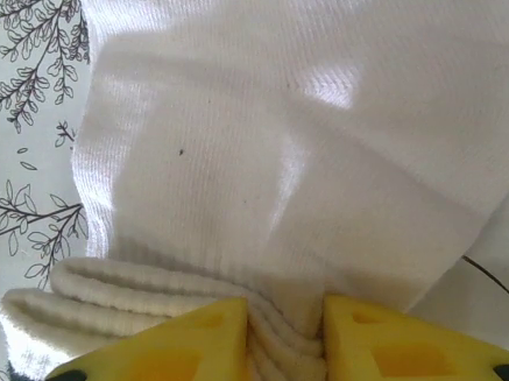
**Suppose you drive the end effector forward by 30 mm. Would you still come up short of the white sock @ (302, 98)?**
no

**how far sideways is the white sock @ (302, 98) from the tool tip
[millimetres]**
About 3 mm right.

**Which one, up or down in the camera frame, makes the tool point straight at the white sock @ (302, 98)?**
Up from the camera's view.

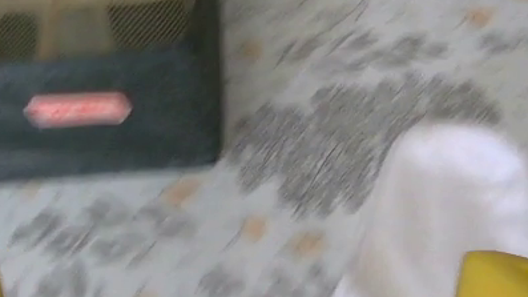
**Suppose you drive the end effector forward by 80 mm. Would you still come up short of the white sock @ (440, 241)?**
yes

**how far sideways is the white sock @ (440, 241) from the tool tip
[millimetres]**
About 109 mm right.

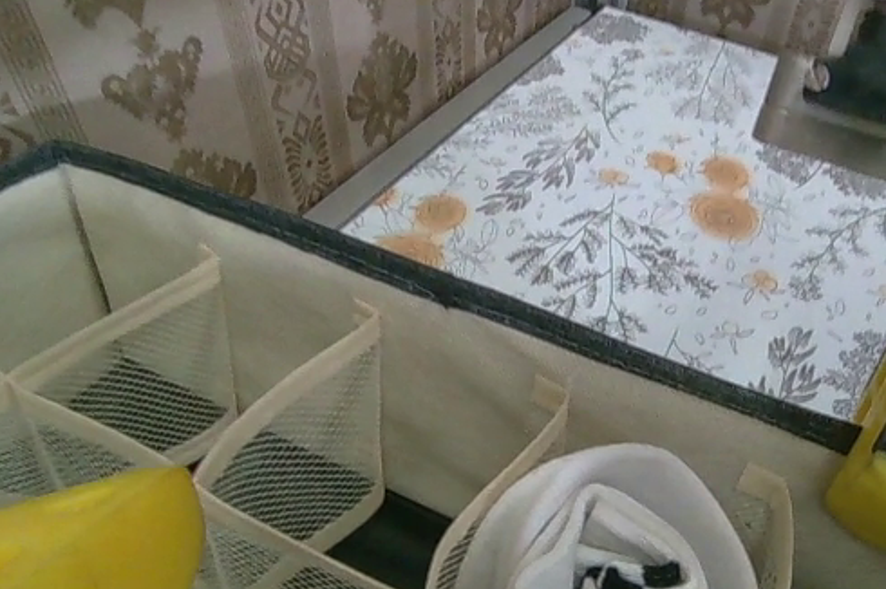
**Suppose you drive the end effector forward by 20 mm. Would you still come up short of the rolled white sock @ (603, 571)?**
yes

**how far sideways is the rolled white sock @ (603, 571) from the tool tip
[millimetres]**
About 13 mm right.

